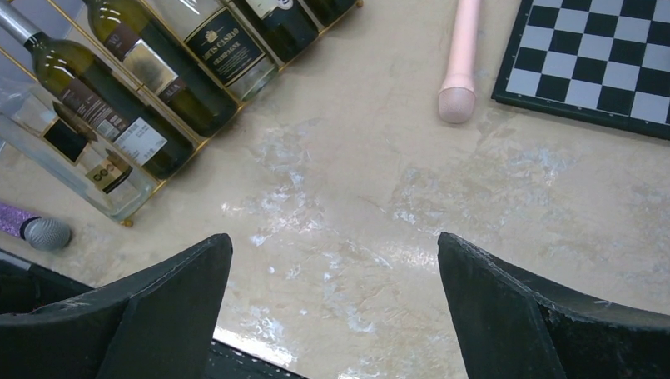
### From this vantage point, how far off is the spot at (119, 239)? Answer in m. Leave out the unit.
0.547

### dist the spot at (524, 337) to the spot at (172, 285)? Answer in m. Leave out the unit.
0.088

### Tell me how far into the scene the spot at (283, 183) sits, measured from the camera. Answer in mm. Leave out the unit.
519

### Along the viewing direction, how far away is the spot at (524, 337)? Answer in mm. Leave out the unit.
84

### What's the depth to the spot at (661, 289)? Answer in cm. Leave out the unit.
38.6

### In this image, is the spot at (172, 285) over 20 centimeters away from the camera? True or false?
false

